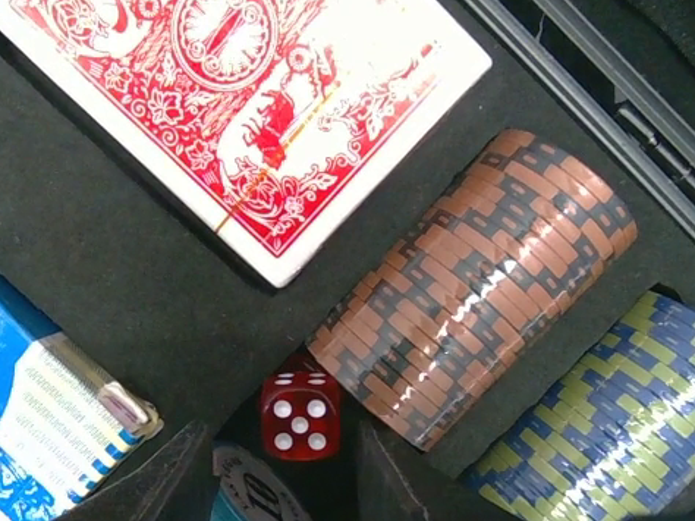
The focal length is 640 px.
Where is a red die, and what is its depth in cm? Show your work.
Location: (299, 404)
Opposite edges: (300, 372), (300, 461)
Size in the image = 461 - 372 = 89 px
Physical size ~ 2.0 cm
Depth = focal length * physical size / size in the image = 640 * 2.0 / 89 = 14.4 cm
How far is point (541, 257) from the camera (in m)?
0.131
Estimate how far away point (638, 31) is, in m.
0.139
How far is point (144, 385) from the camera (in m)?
0.156
